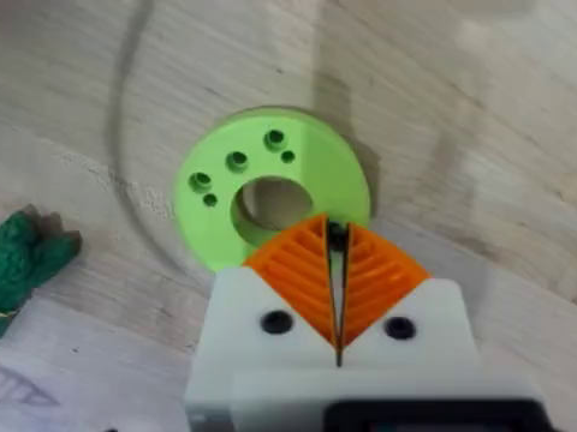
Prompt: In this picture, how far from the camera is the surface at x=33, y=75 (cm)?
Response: about 20.1 cm

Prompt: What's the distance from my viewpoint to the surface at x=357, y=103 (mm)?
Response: about 197 mm

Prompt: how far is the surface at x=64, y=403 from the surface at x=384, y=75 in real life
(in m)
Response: about 0.275 m

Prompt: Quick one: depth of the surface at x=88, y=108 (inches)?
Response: about 8.1 in

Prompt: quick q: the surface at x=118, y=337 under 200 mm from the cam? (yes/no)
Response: no

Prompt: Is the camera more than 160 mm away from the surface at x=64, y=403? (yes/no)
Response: yes

